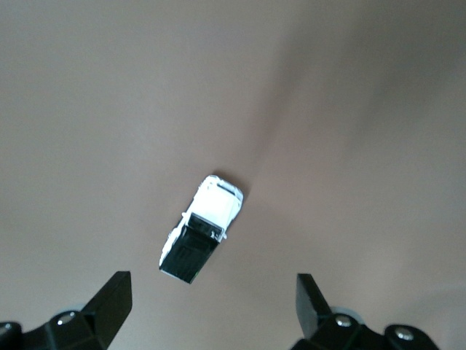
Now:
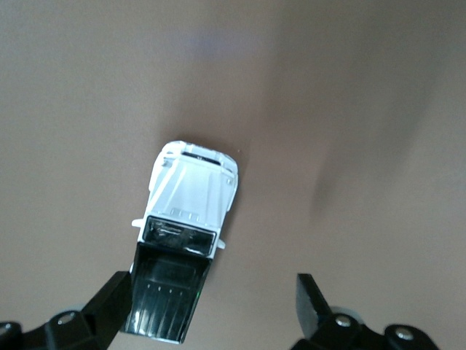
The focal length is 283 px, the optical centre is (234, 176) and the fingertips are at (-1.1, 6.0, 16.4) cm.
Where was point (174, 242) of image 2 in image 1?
[202, 229]
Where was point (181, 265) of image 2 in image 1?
[203, 242]
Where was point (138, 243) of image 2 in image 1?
[185, 225]
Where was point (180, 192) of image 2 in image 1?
[210, 204]
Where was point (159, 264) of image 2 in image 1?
[192, 238]
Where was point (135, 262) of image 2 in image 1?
[182, 234]
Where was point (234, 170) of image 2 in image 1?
[240, 199]
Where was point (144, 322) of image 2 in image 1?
[174, 267]
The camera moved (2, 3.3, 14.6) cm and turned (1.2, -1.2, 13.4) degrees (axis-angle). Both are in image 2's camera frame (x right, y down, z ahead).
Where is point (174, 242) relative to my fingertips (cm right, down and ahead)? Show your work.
Same point in image 1: (202, 229)
Lens distortion: small
Corrected for the turn = (202, 229) rotated by (-1.2, 1.2, -13.4) degrees = (222, 240)
Disparity in x = 222 - 174 = 48 px
Pixels from centre = 222 - 234 = -12 px
Depth = (focal length · move right - pixels from centre · move ahead) / disparity = (283 · 2 - (-12) · 14.6) / 48 = (566 - (-175.2)) / 48 = 741.2 / 48 = 15.4 cm
Right of the camera = (x - centre x) · depth / focal length = (174 - 234) · 15.4 / 283 = -3.3 cm
Down from the camera = (y - centre y) · depth / focal length = (242 - 176) · 15.4 / 283 = 3.6 cm
Offset = (right, down, depth) - fingertips = (-3.3, 3.6, 15.4) - (-1.1, 6.0, 16.4) = (-2.2, -2.4, -1.0) cm
If I closed now, would that point be between the fingertips? no
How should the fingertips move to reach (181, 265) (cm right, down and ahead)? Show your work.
Same point in image 1: (203, 242)
Lens distortion: small
Corrected for the turn = (203, 242) rotated by (-1.2, 1.2, -13.4) degrees = (226, 253)
Disparity in x = 226 - 181 = 45 px
Pixels from centre = 226 - 234 = -8 px
Depth = (focal length · move right - pixels from centre · move ahead) / disparity = (283 · 2 - (-8) · 14.6) / 45 = (566 - (-116.8)) / 45 = 682.8 / 45 = 15.2 cm
Right of the camera = (x - centre x) · depth / focal length = (181 - 234) · 15.2 / 283 = -2.8 cm
Down from the camera = (y - centre y) · depth / focal length = (265 - 176) · 15.2 / 283 = 4.8 cm
Offset = (right, down, depth) - fingertips = (-2.8, 4.8, 15.2) - (-1.1, 6.0, 16.4) = (-1.7, -1.2, -1.2) cm
If I closed now, would that point be between the fingertips? maybe
